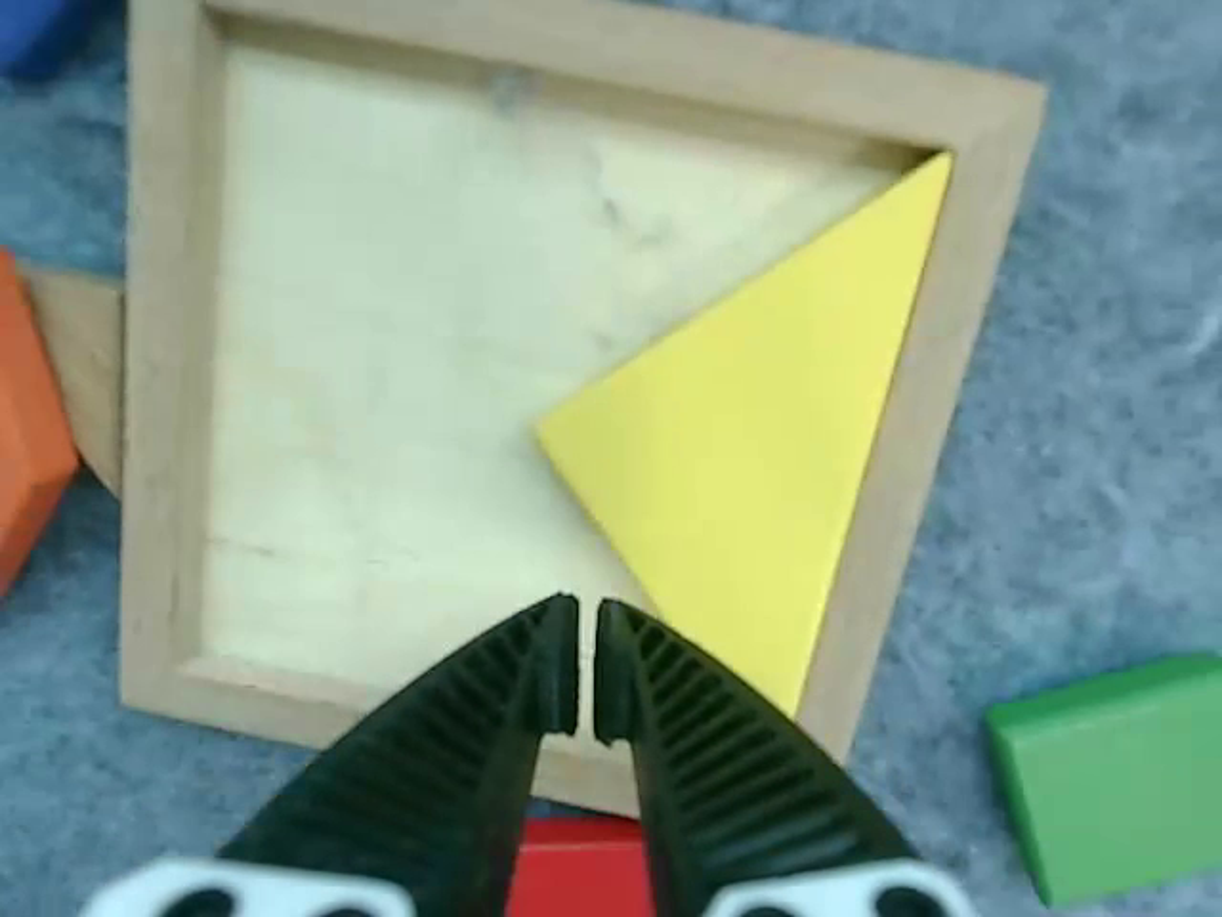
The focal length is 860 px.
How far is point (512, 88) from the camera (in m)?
0.117
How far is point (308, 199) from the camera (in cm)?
12.7
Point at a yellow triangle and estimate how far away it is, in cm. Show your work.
Position in the image: (764, 447)
Opposite edges: (618, 365), (873, 438)
Span in the image = √((873 − 618)² + (438 − 365)²) = 265 px
True span ≈ 3.7 cm
Distance from the camera = focal length × true span ÷ span in the image = 860 × 3.7 ÷ 265 = 12.0 cm
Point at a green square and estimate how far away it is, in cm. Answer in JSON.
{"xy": [1108, 772], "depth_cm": 12.8}
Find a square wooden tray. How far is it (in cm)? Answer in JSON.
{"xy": [168, 381], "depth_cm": 12.9}
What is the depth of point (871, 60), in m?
0.109
